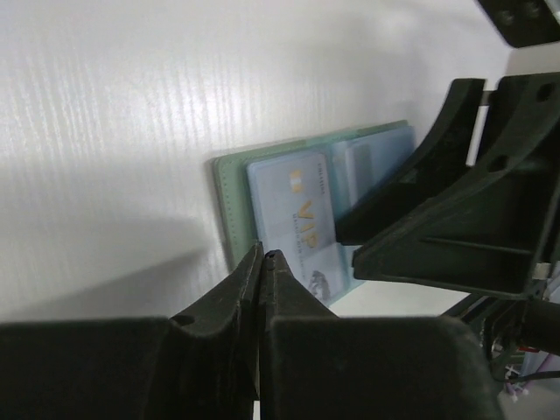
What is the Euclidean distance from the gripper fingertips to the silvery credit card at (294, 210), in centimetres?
4.7 cm
